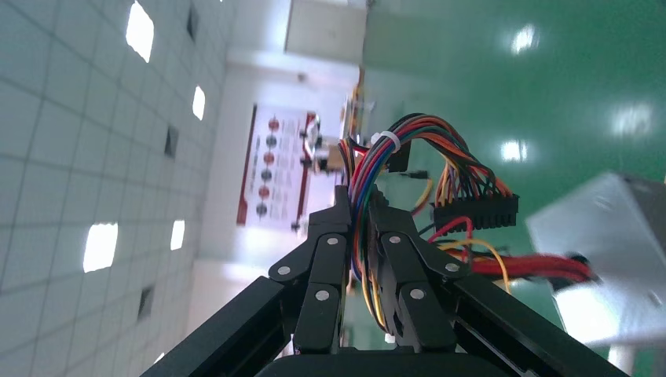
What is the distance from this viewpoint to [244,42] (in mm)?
6376

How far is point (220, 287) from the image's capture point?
6323mm
